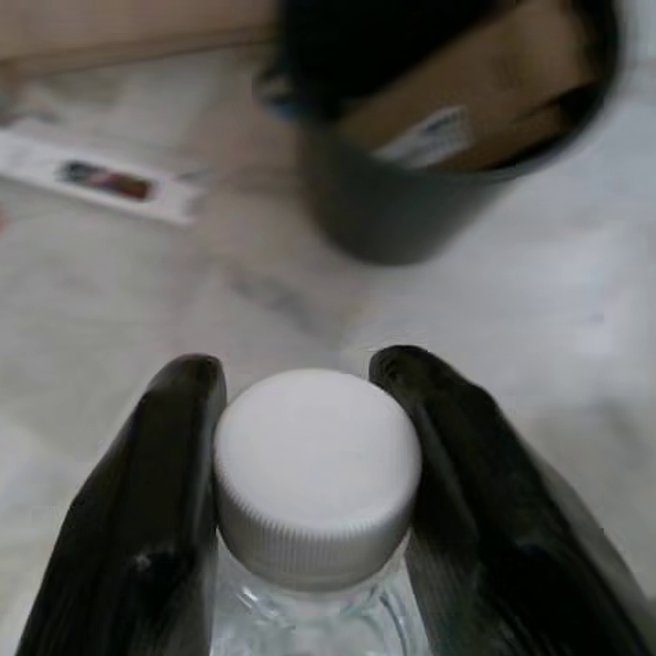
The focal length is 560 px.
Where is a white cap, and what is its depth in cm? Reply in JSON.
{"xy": [316, 450], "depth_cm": 7.5}
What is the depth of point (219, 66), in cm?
83.4
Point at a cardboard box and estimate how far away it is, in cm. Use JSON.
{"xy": [516, 62], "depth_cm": 53.6}
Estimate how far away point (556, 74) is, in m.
0.507
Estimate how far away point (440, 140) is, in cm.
60.7
